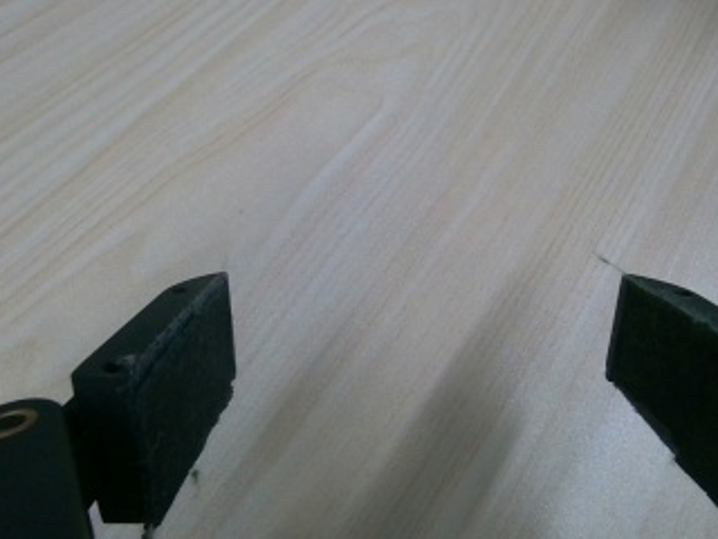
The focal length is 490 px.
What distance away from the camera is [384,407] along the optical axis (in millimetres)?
123

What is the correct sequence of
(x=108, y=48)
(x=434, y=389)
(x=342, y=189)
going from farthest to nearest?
(x=108, y=48)
(x=342, y=189)
(x=434, y=389)

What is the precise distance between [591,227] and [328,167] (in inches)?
3.28

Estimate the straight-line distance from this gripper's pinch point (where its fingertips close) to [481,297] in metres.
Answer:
0.031

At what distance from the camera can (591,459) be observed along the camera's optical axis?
0.119 metres

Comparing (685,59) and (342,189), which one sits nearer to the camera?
(342,189)

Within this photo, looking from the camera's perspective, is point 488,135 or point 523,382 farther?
point 488,135

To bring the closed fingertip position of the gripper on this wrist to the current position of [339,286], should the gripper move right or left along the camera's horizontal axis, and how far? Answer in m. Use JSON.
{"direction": "left", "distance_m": 0.020}

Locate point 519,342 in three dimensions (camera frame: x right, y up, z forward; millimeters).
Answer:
(44, -20, 131)

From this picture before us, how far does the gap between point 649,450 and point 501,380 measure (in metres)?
0.041

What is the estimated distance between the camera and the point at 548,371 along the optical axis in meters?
0.128

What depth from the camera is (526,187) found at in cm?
15.2

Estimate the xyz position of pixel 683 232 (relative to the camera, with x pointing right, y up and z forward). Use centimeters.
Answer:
(10.1, 1.2, 14.6)

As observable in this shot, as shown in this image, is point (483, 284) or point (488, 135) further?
point (488, 135)

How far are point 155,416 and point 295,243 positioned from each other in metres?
0.078

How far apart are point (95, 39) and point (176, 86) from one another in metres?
0.038

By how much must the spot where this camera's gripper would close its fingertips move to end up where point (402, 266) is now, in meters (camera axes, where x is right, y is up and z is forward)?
(-0.002, 0.007, 0.028)

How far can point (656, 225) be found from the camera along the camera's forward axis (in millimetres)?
147

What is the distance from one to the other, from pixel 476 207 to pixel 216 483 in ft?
0.341

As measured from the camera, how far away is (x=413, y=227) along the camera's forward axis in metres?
0.145

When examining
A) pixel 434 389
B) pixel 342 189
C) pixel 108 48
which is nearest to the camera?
pixel 434 389

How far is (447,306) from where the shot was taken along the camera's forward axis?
0.443 feet

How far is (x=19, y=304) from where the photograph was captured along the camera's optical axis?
133mm

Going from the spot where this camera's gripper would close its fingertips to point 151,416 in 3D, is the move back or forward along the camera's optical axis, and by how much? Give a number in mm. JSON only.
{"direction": "back", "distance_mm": 44}

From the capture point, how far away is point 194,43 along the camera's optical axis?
6.85 inches

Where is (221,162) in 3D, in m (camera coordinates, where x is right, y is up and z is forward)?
(-0.043, 0.033, 0.153)

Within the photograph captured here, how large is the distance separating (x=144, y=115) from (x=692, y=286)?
0.178 m
